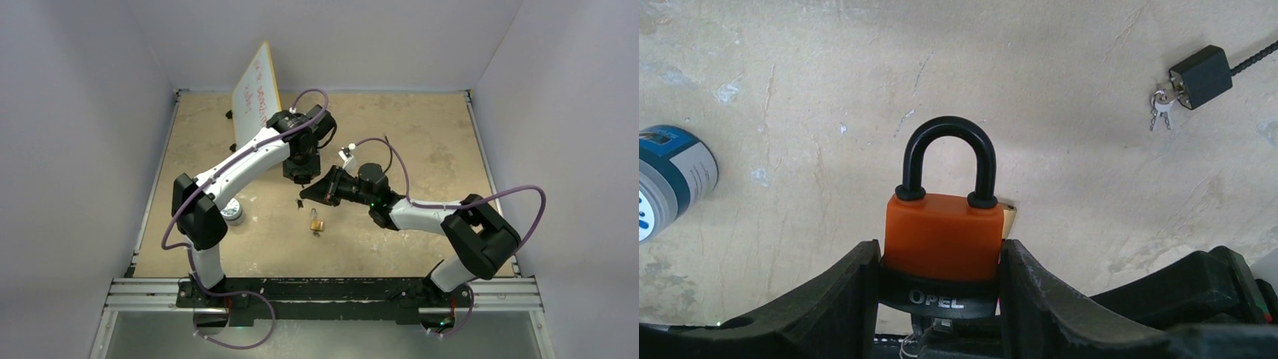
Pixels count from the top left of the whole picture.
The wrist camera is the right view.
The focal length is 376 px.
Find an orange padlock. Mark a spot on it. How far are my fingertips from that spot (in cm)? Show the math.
Where the fingertips would meet: pixel (943, 247), depth ≈ 14.8 cm
Orange padlock: pixel (943, 237), depth ≈ 12.9 cm
Forward = object depth - fingertip depth = 12.9 - 14.8 = -1.9 cm
Right of the fingertips ≈ 0.1 cm
Down from the fingertips ≈ -0.7 cm
Straight-line distance = √(forward² + right² + down²) = √((-1.9)² + 0.1² + (-0.7)²) = 2.0 cm
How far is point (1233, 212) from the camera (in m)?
0.33
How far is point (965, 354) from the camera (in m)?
0.15
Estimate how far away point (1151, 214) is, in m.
0.33
